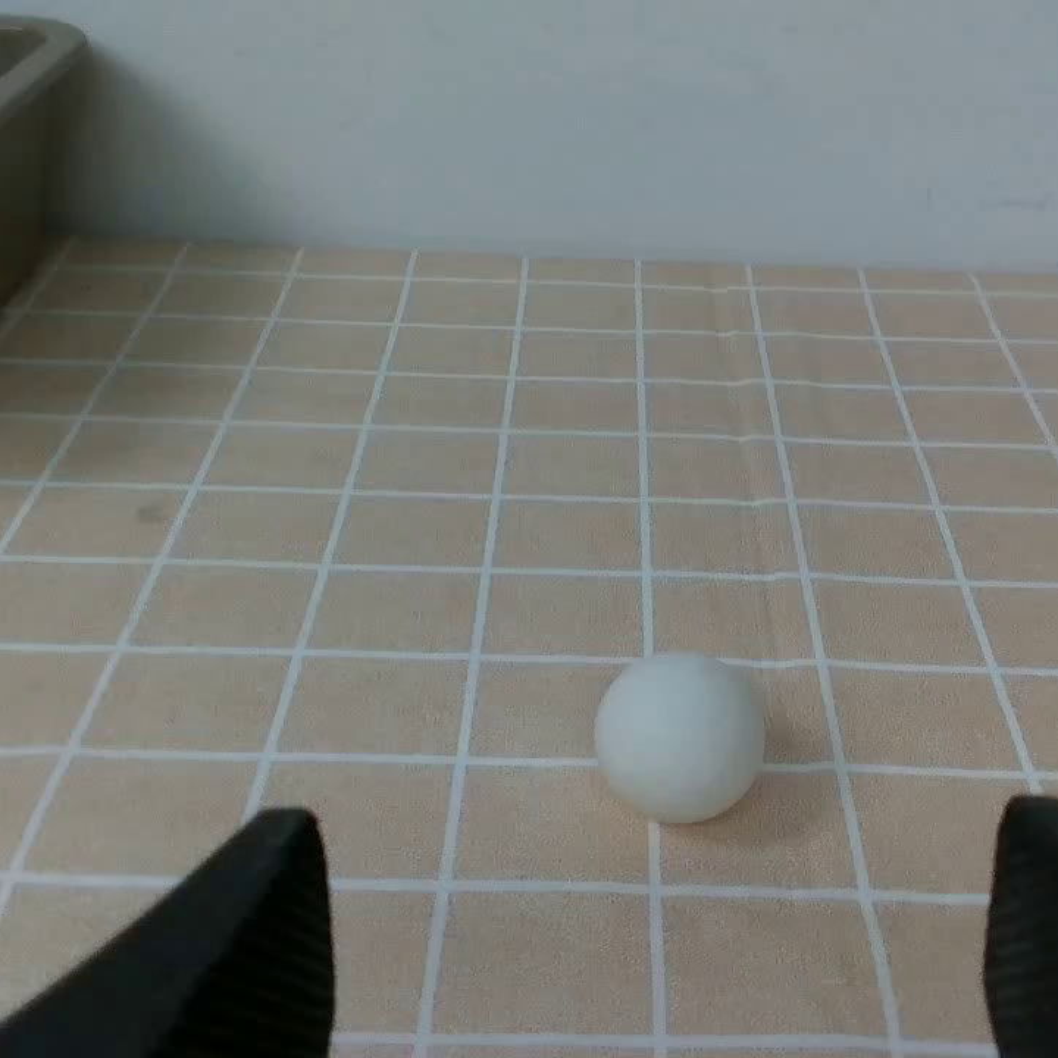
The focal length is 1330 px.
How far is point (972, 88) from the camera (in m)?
0.54
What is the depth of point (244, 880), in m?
0.10
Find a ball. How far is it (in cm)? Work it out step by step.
Location: (681, 738)
Edge pixels: (594, 739), (766, 739)
Apparent size = 766 − 594 = 172 px
Actual size ≈ 4.0 cm
Distance from the camera = focal length × actual size ÷ apparent size = 1330 × 4.0 ÷ 172 = 30.9 cm
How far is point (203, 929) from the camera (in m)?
0.09
